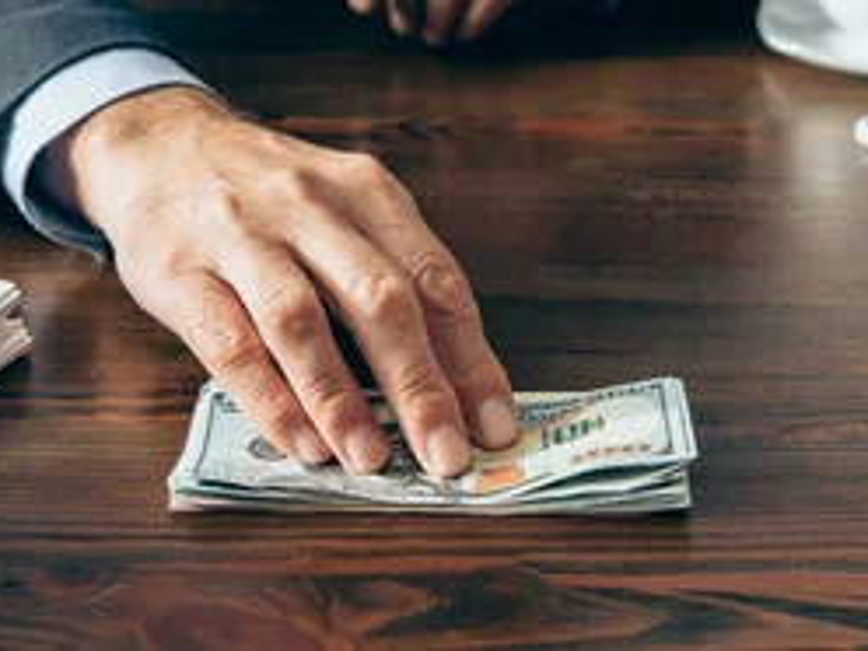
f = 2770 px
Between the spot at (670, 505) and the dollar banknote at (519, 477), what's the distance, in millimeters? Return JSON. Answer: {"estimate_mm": 45}
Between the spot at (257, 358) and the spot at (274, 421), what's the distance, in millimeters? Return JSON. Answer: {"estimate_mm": 26}
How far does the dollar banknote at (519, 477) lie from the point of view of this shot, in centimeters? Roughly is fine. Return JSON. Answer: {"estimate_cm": 80}
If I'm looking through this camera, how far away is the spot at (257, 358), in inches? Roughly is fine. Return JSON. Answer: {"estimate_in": 33}
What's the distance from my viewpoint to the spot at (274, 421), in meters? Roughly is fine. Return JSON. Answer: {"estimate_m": 0.82}
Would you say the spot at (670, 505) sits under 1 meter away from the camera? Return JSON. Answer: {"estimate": true}
